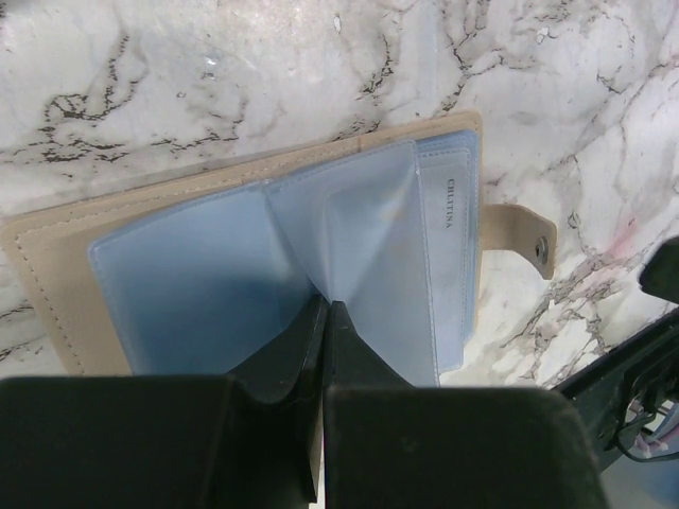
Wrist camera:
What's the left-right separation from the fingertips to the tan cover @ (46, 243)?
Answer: Left by 6.8cm
